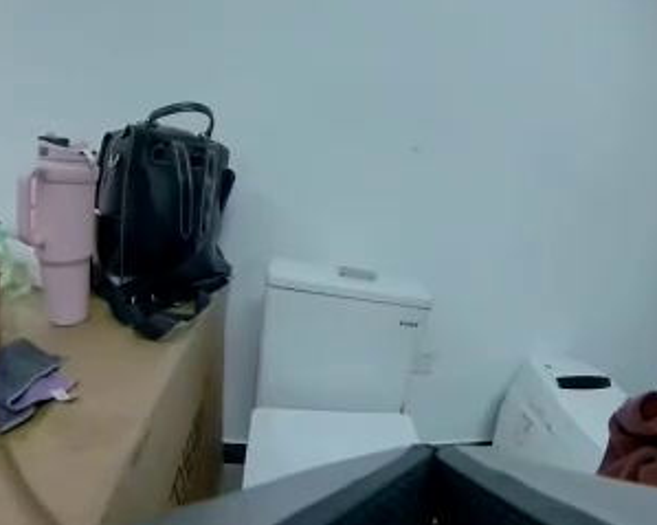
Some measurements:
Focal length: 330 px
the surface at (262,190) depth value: 82.5 cm
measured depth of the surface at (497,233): 89.8 cm
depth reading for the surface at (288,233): 85.4 cm
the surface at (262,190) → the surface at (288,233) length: 12.3 cm
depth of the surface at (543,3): 74.6 cm
